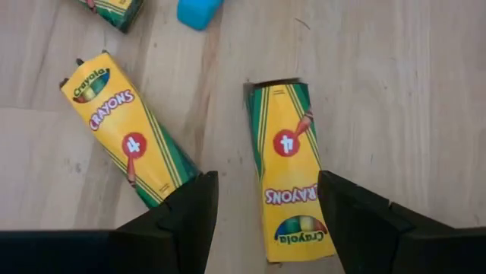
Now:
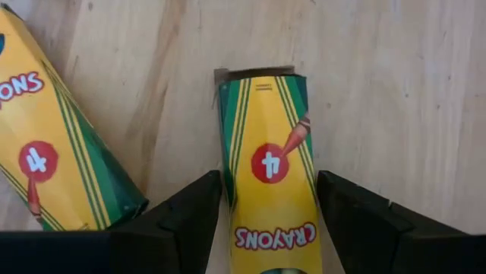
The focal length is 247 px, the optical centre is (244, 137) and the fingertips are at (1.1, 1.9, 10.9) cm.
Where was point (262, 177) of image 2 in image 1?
[281, 152]
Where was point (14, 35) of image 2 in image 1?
[114, 68]
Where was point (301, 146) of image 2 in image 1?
[307, 131]
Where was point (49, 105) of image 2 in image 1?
[138, 110]
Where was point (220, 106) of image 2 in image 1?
[249, 107]
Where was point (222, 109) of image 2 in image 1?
[251, 108]
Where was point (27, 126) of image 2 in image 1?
[126, 123]
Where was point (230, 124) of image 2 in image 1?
[257, 118]
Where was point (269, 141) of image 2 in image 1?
[285, 127]
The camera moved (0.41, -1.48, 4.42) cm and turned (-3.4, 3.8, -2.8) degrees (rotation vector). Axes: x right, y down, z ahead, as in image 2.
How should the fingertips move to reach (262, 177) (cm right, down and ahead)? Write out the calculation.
Match in image 1: (281, 152)
Lens distortion: small
Without the rotation = (281, 152) rotated by (3.4, -3.8, 2.8) degrees = (264, 139)
Parallax in y = 139 - 177 = -38 px
Pixels from centre = 139 - 137 = 2 px
Depth = (focal length * move down - pixels from centre * move ahead) / parallax = (247 * (-1.48) - 2 * 4.42) / (-38) = (-365.56 - 8.84) / (-38) = -374.4 / (-38) = 9.9 cm
Right of the camera = (x - centre x) * depth / focal length = (262 - 244) * 9.9 / 247 = 0.7 cm
Down from the camera = (y - centre y) * depth / focal length = (177 - 137) * 9.9 / 247 = 1.6 cm
From the fingertips = (right, down, depth) - fingertips = (0.7, 1.6, 9.9) - (1.1, 1.9, 10.9) = (-0.4, -0.3, -1.0) cm
Would the fingertips close on that exact spot? yes
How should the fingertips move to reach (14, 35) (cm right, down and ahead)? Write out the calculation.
Match in image 1: (114, 68)
Lens distortion: small
Without the rotation = (114, 68) rotated by (3.4, -3.8, 2.8) degrees = (94, 42)
Parallax in x = 94 - 14 = 80 px
Pixels from centre = 94 - 244 = -150 px
Depth = (focal length * move right - pixels from centre * move ahead) / parallax = (247 * 0.41 - (-150) * 4.42) / 80 = (101.27 - (-663)) / 80 = 764.27 / 80 = 9.6 cm
Right of the camera = (x - centre x) * depth / focal length = (14 - 244) * 9.6 / 247 = -8.9 cm
Down from the camera = (y - centre y) * depth / focal length = (35 - 137) * 9.6 / 247 = -4.0 cm
From the fingertips = (right, down, depth) - fingertips = (-8.9, -4.0, 9.6) - (1.1, 1.9, 10.9) = (-10.0, -5.9, -1.3) cm
Would the fingertips close on that exact spot? no
